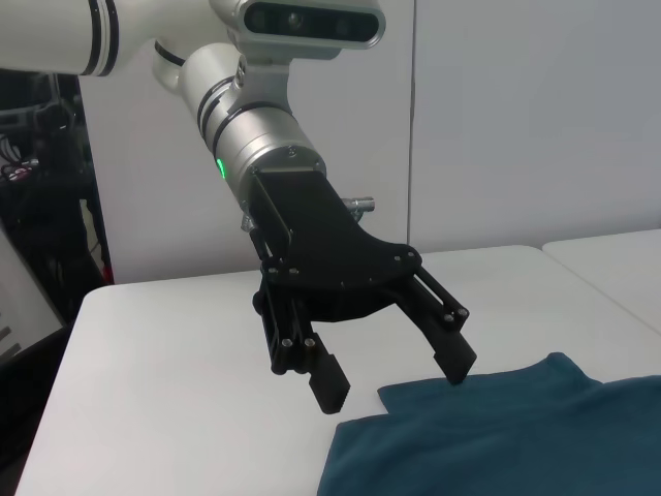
Tell me the distance from the camera to the spot at <215, 472>. I need it in mm. 471 mm
Which is the more distant of the spot at <249, 454> and the spot at <222, 256>? the spot at <222, 256>
Estimate the real-world distance between the spot at <222, 256> and the spot at <215, 472>. I need it in mm. 399 mm
Guess how far the spot at <605, 114> is from the lens. I need it in mm. 850 mm
